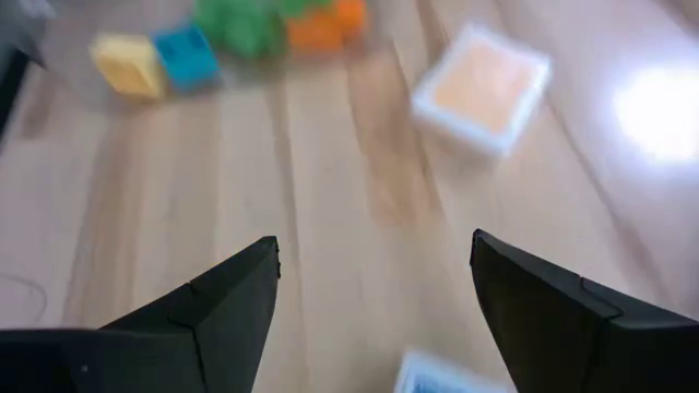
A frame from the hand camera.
Q1. Does moving the gripper forward 0.32 m result in the fingertips passing the small yellow brick at [125, 55]?
A1. yes

Q2. Would moving the gripper to the right take it away from the small yellow brick at [125, 55]?
A2. yes

Q3. To back off from the small blue plastic brick at [190, 64], should the gripper slide right or left?
A3. right

